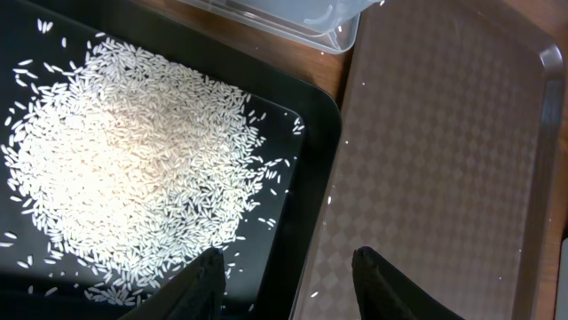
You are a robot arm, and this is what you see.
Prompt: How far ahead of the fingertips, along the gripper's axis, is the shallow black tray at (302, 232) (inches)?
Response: 3.8 in ahead.

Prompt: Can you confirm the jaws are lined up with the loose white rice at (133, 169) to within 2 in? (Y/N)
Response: N

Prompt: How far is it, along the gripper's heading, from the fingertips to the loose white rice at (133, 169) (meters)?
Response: Still 0.099 m.

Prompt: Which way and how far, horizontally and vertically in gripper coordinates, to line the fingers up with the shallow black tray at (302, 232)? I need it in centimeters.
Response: Go 1.2 cm right and 6.8 cm down.

